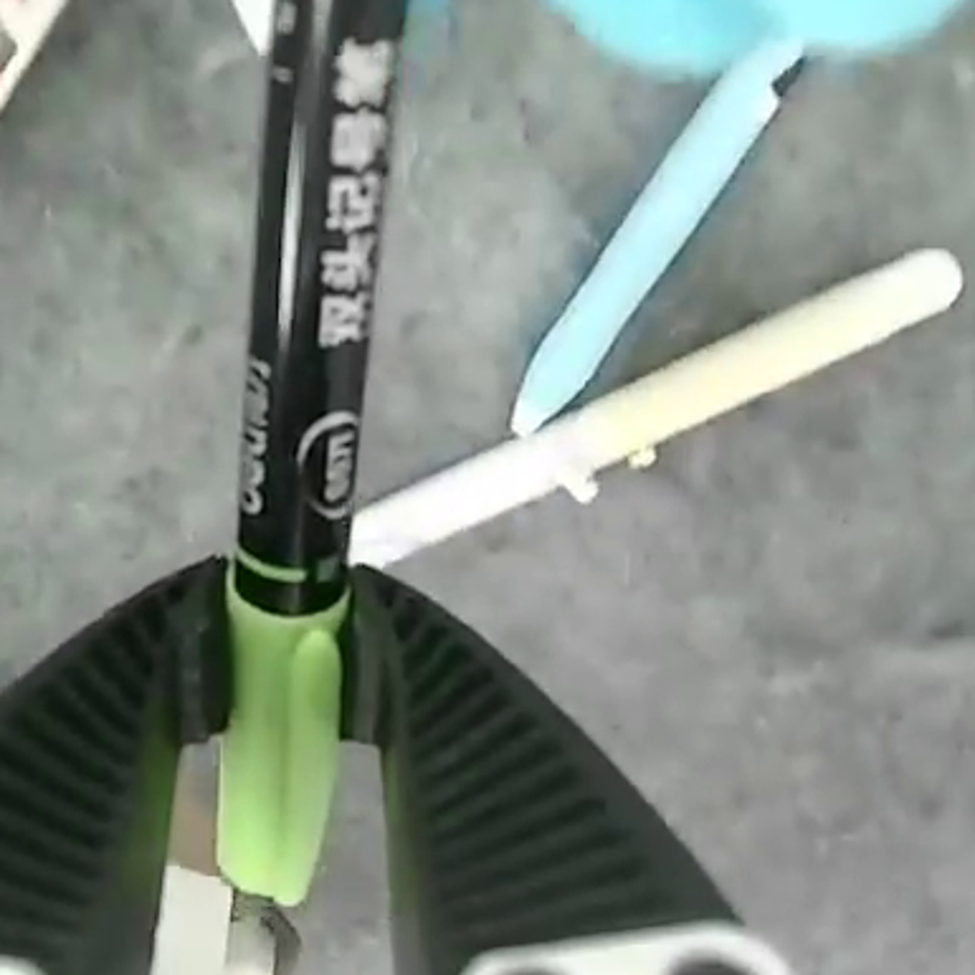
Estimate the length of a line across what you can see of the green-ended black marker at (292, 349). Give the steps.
Real span ≈ 1.2 cm
Edges: (249, 345), (367, 357)
Span in the image = √((367 - 249)² + (357 - 345)²) = 119 px
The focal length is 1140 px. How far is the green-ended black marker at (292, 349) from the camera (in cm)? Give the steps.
Distance = focal length · real span / span in the image = 1140 · 1.2 / 119 = 11.5 cm
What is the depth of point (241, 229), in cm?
20.7
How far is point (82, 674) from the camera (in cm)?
10.8
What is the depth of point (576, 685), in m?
0.247
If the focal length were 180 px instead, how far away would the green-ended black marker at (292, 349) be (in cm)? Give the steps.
Distance = focal length · real span / span in the image = 180 · 1.2 / 119 = 1.8 cm
